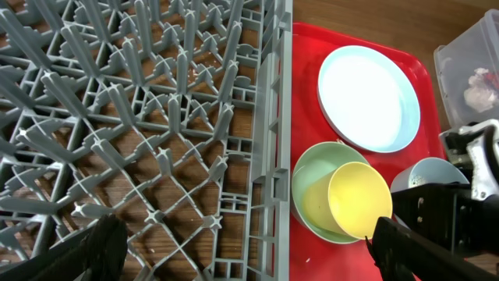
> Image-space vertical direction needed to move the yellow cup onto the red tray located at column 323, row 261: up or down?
down
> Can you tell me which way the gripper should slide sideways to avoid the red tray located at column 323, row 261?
left
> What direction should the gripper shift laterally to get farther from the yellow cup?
left
